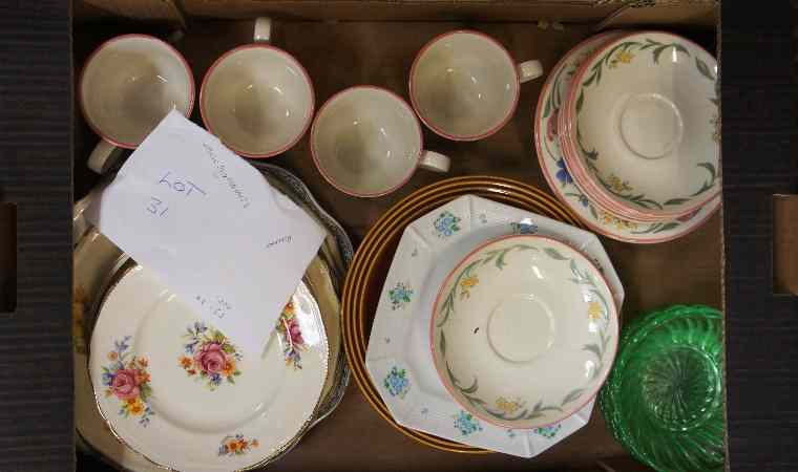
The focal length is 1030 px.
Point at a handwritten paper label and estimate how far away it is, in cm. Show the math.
Pixel: (209, 229)
Endpoints: (131, 155), (285, 302)
Span in the image = √((285 − 131)² + (302 − 155)²) = 213 px
Physical span ≈ 16.1 cm
Distance = focal length × physical span / span in the image = 1030 × 16.1 / 213 = 77.9 cm
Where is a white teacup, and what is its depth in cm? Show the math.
Pixel: (257, 98)
Endpoints: (257, 19), (259, 157)
Span in the image = √((259 − 257)² + (157 − 19)²) = 138 px
Physical span ≈ 11.6 cm
Distance = focal length × physical span / span in the image = 1030 × 11.6 / 138 = 86.6 cm
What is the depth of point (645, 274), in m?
0.897
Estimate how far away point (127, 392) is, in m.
0.817
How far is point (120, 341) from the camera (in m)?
0.818
